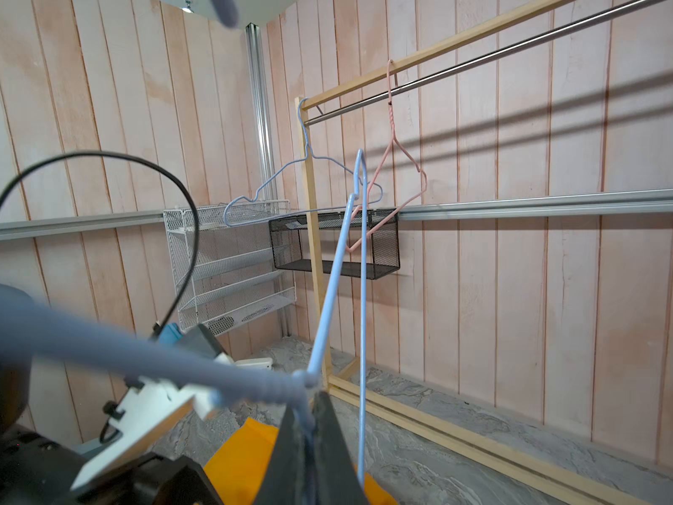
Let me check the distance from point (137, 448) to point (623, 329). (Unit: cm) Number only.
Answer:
66.8
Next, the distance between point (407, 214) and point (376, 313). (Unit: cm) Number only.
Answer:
27.5
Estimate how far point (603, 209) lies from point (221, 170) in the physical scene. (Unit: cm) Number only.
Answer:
83.6
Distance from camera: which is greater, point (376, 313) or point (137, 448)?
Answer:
point (376, 313)
